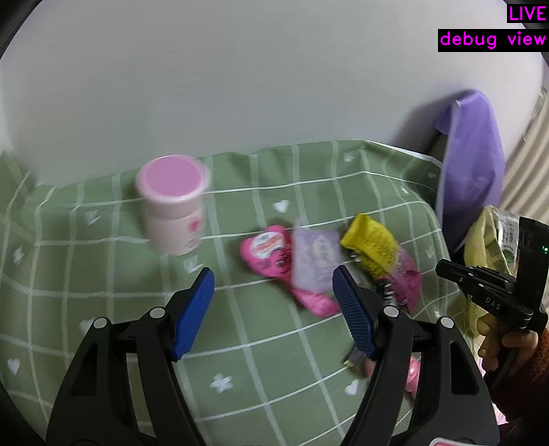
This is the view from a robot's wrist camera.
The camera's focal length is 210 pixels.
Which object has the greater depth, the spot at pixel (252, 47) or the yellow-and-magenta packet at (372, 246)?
the yellow-and-magenta packet at (372, 246)
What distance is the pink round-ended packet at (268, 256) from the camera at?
7.0 in
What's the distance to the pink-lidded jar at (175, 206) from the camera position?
5.1 in
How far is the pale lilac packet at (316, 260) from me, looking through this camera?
7.9 in
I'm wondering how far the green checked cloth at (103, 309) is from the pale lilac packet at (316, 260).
7.5 in
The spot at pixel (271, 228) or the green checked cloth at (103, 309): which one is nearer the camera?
the green checked cloth at (103, 309)
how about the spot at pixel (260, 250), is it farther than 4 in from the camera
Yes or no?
yes
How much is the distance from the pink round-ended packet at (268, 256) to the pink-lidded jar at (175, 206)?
3.4 in
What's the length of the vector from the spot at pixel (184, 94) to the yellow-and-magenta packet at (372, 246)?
9.1 in
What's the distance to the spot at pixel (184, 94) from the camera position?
5.9 in
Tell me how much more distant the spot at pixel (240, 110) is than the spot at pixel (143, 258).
1.3 in
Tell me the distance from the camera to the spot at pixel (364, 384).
5.1 in
